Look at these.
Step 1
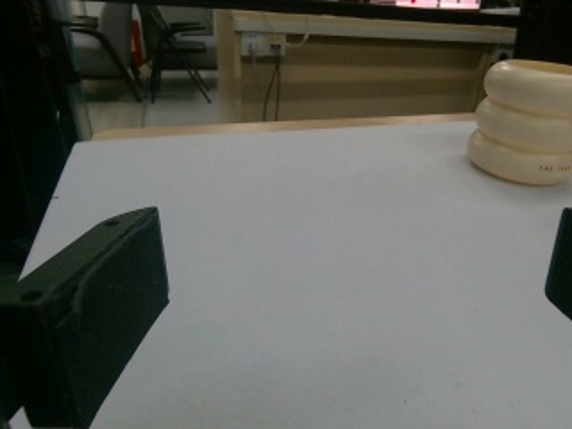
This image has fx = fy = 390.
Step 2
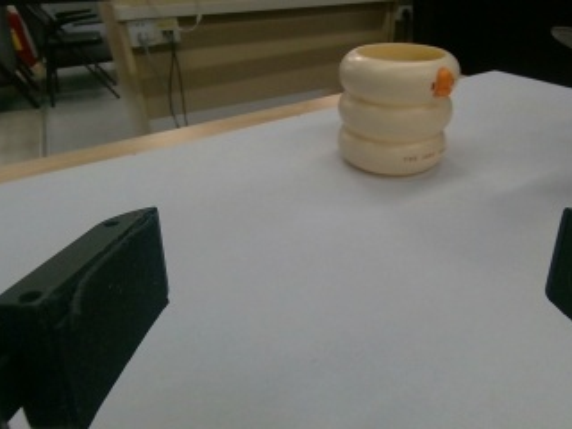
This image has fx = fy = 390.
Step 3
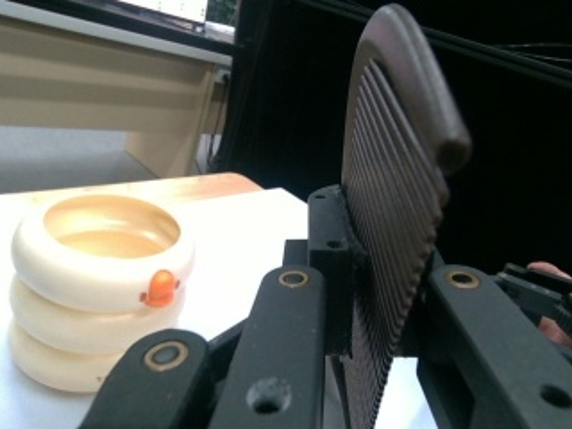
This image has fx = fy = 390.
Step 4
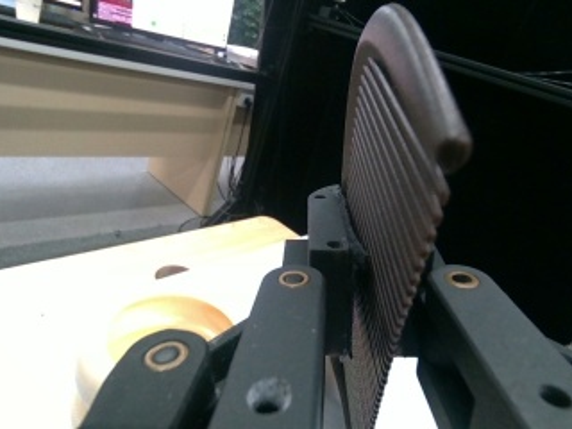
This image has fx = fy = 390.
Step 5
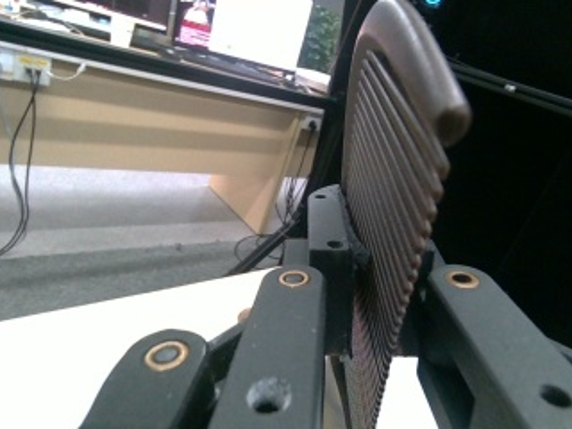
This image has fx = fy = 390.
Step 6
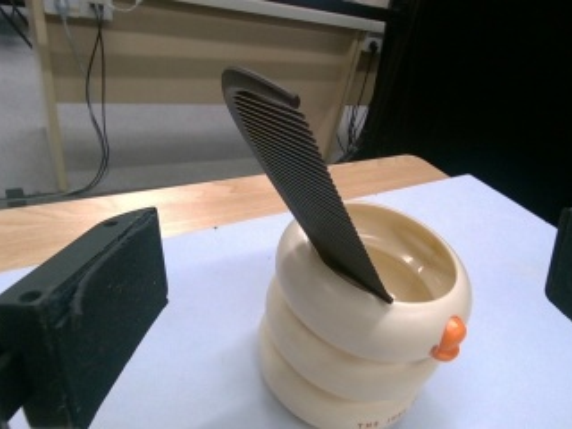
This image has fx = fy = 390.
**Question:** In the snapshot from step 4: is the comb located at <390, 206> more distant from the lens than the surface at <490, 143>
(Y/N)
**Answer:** N

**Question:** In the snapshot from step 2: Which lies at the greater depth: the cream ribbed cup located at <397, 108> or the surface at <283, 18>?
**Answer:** the surface at <283, 18>

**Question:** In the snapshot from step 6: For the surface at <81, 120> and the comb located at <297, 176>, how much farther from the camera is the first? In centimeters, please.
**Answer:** 165.5 centimetres

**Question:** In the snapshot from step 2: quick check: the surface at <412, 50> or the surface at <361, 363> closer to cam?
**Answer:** the surface at <361, 363>

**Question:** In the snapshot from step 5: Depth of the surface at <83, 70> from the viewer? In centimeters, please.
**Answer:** 125.1 centimetres

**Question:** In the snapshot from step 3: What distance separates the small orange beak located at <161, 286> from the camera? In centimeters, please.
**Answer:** 22.5 centimetres

